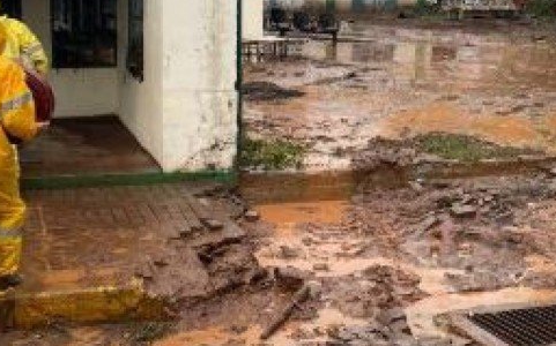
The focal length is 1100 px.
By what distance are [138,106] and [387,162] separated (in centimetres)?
274

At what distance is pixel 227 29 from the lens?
33.3 ft

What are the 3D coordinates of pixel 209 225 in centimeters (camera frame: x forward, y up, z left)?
(891, -43, 55)

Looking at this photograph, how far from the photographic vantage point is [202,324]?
723cm

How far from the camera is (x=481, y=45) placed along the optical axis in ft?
92.3

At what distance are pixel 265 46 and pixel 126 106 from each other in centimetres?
1206

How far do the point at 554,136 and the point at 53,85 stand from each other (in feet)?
19.8

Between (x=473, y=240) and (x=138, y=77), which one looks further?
(x=138, y=77)

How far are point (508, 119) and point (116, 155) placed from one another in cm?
601

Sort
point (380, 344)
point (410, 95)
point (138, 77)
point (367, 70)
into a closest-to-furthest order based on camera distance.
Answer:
point (380, 344), point (138, 77), point (410, 95), point (367, 70)

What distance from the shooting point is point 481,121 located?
576 inches

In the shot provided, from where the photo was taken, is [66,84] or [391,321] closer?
[391,321]

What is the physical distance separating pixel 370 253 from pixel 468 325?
1909 mm

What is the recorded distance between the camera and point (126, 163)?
10.8m

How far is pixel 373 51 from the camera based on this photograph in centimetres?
2623

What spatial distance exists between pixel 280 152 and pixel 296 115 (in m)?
3.45

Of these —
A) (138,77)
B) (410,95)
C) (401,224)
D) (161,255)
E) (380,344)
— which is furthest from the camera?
(410,95)

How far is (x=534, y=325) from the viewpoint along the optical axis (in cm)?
726

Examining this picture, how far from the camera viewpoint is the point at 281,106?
16.1m

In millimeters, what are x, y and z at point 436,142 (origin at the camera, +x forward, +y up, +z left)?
(12572, 347, -1789)

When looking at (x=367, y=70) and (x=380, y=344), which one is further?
(x=367, y=70)

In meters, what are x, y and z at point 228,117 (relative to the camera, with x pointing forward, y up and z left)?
(10.40, 0.53, 0.47)

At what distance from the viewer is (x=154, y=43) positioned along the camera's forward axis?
1051 centimetres
